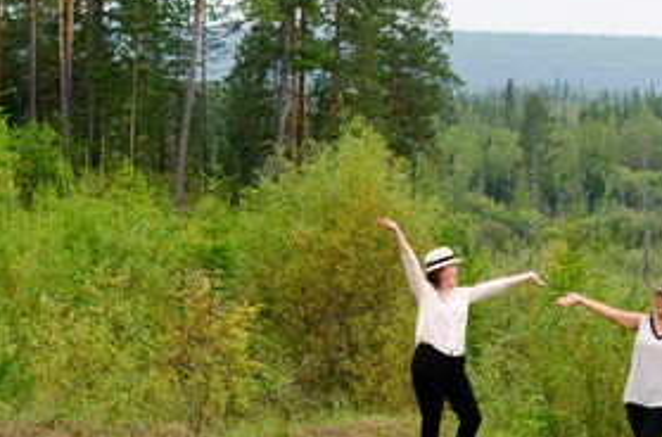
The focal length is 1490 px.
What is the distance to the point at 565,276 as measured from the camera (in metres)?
25.5

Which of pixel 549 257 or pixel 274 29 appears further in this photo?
pixel 274 29

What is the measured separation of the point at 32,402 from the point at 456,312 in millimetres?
6029

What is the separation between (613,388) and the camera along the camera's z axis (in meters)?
19.2

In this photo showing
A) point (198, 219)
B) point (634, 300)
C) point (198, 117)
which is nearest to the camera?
point (634, 300)

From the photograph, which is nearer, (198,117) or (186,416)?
(186,416)

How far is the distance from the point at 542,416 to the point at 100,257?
9.66 m

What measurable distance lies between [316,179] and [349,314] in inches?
107

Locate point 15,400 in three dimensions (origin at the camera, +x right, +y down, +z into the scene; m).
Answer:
(-3.48, 2.00, 17.10)

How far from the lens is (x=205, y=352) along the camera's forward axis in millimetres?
19246

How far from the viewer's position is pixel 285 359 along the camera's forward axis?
26145mm

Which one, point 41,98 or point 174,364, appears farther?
point 41,98

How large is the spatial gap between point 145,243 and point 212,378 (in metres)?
6.75

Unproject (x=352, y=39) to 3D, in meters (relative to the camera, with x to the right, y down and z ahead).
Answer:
(0.77, -6.53, 54.22)

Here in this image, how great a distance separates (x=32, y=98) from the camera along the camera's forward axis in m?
48.8

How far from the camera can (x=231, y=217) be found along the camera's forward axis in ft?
105

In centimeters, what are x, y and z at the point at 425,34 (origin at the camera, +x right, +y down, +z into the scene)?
(379, -738, 5947)

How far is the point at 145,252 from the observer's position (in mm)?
25245

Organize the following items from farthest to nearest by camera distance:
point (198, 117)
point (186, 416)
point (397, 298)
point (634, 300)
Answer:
1. point (198, 117)
2. point (397, 298)
3. point (634, 300)
4. point (186, 416)

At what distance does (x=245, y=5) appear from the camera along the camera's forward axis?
148 ft

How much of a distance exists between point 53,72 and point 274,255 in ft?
99.7

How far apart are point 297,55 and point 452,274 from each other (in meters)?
37.4

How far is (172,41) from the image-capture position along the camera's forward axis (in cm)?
5897
